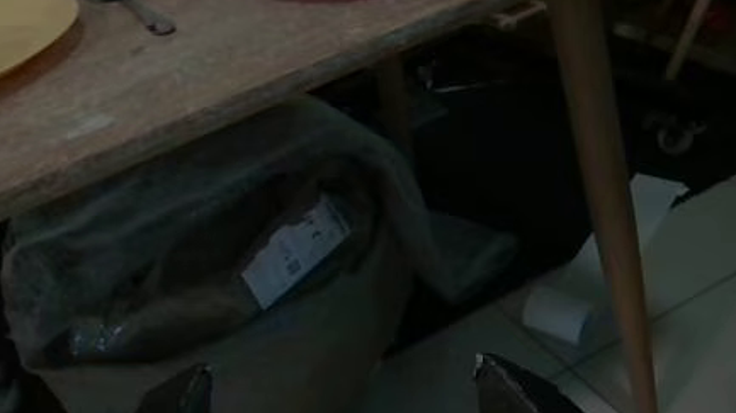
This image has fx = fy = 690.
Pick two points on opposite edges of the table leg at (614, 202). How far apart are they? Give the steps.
Physical size: about 4.0 cm
Edge pixels: (591, 207), (631, 199)
Size in pixels = sqrt((631 - 591)^2 + (207 - 199)^2) = 41 px
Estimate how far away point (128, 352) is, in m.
0.70
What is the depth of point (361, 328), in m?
0.80
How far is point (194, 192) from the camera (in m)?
0.77
